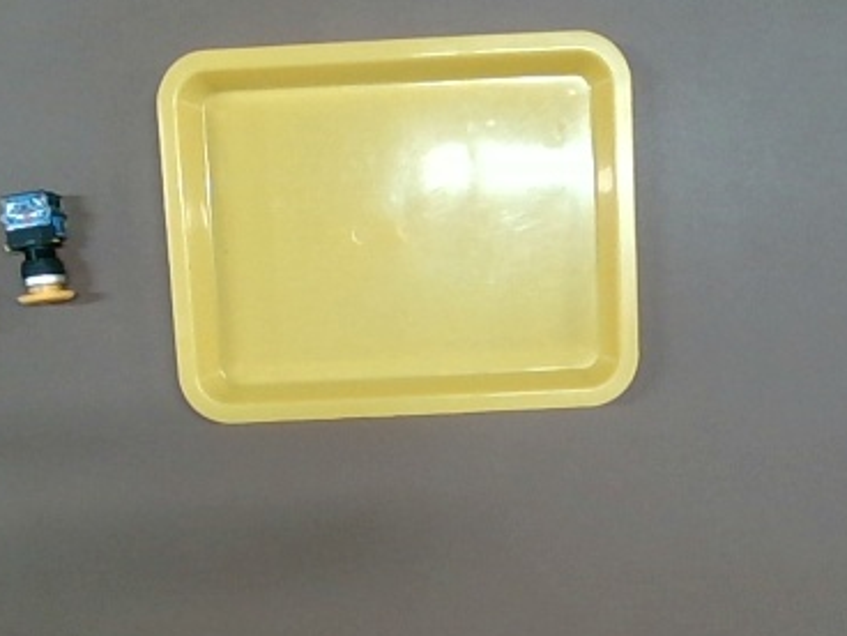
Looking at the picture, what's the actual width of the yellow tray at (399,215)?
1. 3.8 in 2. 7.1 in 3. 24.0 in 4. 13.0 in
4.
